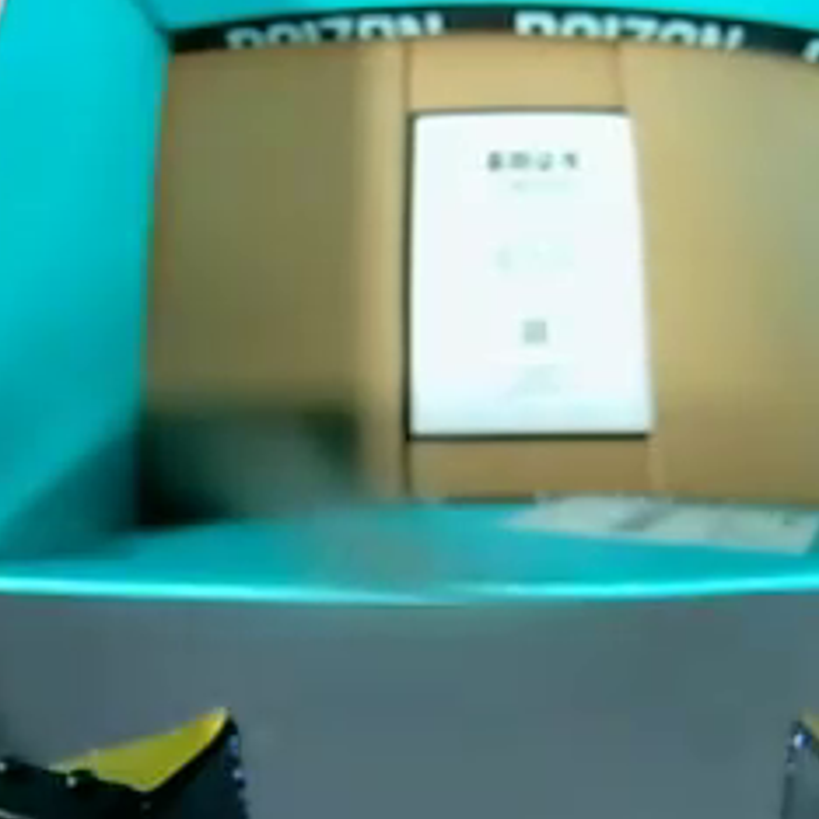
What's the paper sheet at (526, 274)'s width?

~112 millimetres

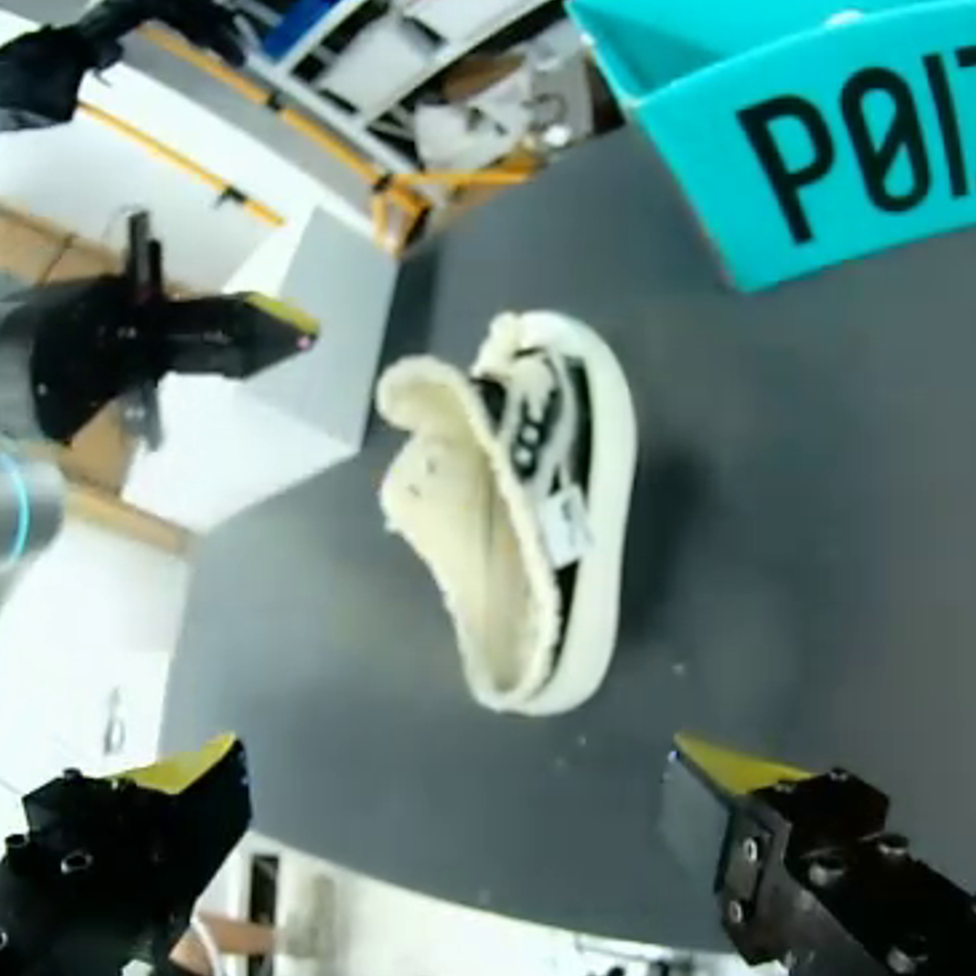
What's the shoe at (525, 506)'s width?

~141 millimetres

